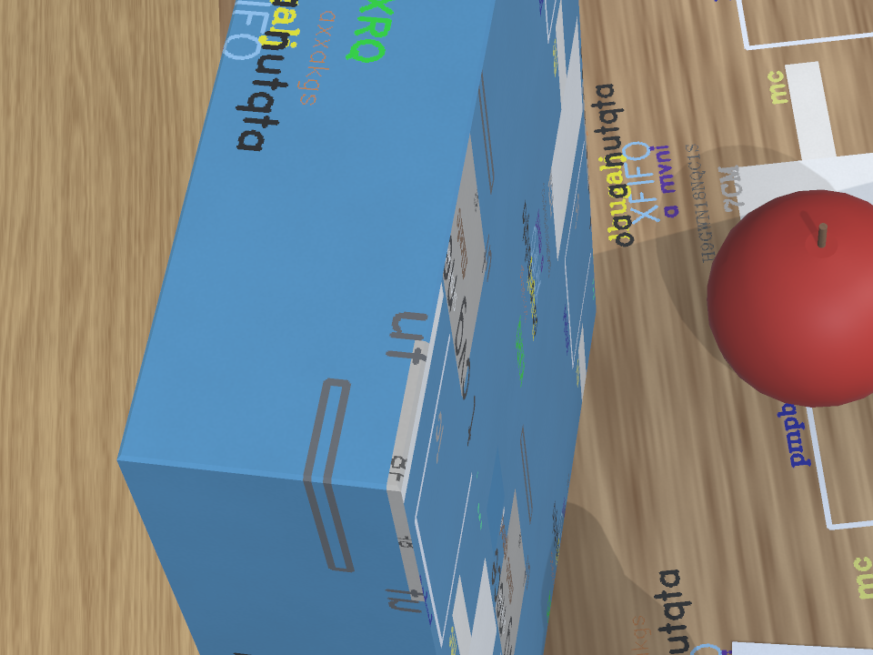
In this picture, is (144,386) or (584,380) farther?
(584,380)

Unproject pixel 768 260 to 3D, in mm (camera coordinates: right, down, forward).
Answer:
(102, -21, 745)

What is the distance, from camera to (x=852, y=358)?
0.74 meters

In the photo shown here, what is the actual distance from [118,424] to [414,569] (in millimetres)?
1107

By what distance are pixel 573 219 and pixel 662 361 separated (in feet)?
0.34

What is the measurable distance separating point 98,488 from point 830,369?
0.88m

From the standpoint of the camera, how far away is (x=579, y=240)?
2.414ft

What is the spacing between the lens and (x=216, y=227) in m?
0.49

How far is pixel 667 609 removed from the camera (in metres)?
0.76

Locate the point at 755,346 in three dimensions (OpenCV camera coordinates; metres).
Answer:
(0.098, 0.006, 0.749)

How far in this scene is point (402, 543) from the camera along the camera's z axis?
477 mm

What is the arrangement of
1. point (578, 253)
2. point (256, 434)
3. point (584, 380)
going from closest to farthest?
point (256, 434), point (578, 253), point (584, 380)

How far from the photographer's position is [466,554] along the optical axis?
0.56 meters

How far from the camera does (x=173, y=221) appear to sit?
165.3 centimetres

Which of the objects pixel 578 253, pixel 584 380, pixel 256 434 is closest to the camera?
pixel 256 434

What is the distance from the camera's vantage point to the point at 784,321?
741 mm

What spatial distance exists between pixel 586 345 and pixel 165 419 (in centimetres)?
33.6

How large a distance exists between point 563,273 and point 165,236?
97.4 centimetres

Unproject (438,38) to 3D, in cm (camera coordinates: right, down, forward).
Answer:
(0.0, -6.1, 51.0)

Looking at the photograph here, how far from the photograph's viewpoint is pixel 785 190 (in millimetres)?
830

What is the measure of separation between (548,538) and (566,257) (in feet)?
0.29

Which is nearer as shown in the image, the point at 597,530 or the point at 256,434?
the point at 256,434

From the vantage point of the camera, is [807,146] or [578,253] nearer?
[578,253]
